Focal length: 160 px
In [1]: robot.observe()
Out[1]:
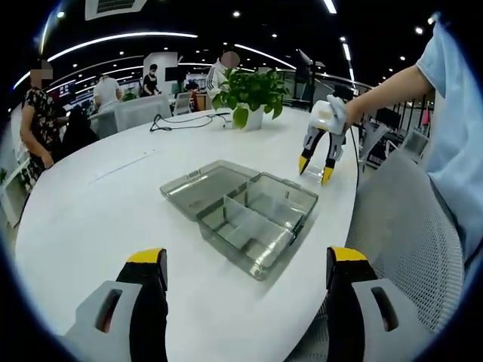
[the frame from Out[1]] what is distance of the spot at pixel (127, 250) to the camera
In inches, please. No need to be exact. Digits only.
7
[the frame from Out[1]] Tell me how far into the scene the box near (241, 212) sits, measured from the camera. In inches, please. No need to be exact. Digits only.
9
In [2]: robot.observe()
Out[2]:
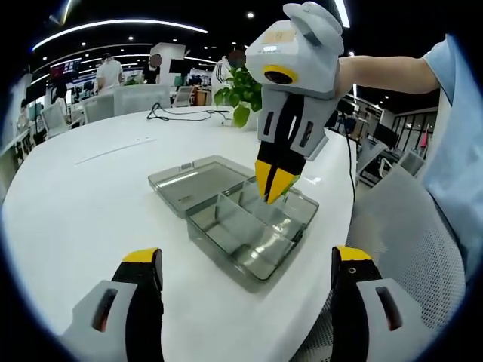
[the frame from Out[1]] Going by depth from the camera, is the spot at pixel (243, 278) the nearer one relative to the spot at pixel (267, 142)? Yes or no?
yes
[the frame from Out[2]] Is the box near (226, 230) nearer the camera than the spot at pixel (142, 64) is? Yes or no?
yes
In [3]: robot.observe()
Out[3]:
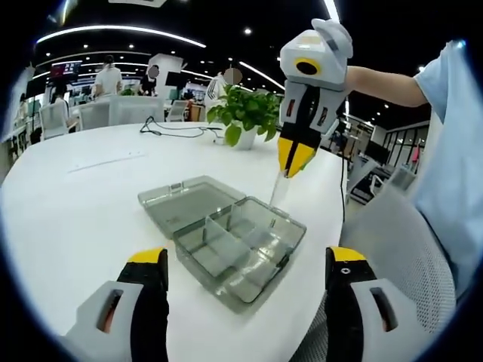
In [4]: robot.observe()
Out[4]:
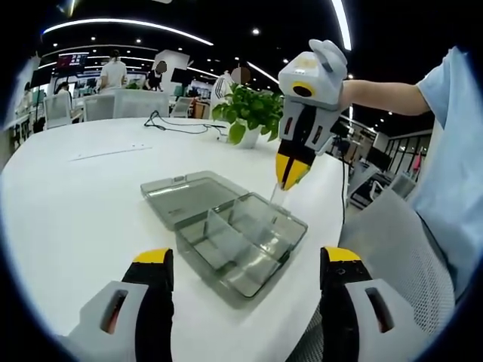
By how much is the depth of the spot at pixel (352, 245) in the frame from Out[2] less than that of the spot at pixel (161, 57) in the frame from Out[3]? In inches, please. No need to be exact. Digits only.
127
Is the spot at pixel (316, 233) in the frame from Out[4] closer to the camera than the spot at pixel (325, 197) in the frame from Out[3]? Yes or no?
yes
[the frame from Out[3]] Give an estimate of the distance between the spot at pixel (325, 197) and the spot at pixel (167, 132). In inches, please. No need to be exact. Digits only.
31
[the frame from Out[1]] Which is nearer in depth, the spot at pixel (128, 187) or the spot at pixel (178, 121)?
spot at pixel (128, 187)
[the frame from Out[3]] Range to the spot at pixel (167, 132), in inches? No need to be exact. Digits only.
29
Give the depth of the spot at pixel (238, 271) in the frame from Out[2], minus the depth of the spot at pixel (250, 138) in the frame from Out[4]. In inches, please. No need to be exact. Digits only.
-21
